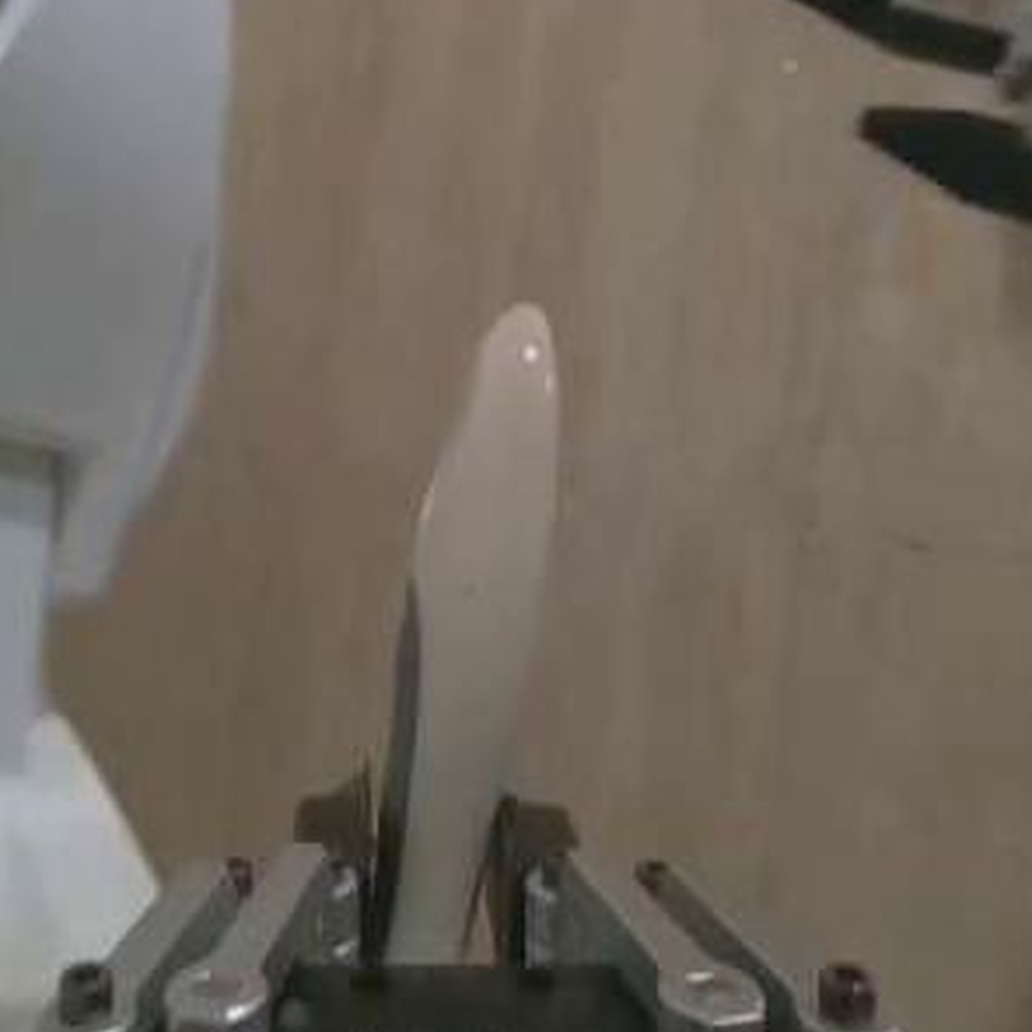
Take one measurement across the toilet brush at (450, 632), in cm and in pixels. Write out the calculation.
Physical size ≈ 2.0 cm
Edges: (404, 625), (532, 646)
Size in pixels = √((532 - 404)² + (646 - 625)²) = 130 px
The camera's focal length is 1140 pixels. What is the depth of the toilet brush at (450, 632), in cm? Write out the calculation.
Depth = focal length · physical size / size in pixels = 1140 · 2.0 / 130 = 17.5 cm
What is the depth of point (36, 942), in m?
0.360
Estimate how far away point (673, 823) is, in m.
0.589
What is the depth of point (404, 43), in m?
0.706
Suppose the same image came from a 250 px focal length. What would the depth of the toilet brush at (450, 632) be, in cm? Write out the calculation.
Depth = focal length · physical size / size in pixels = 250 · 2.0 / 130 = 3.8 cm
